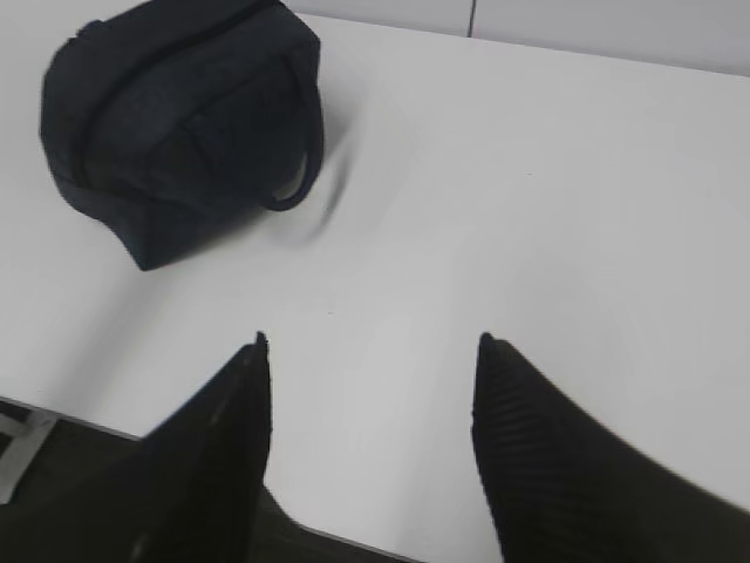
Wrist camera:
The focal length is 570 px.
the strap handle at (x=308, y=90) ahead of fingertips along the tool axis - 0.385 meters
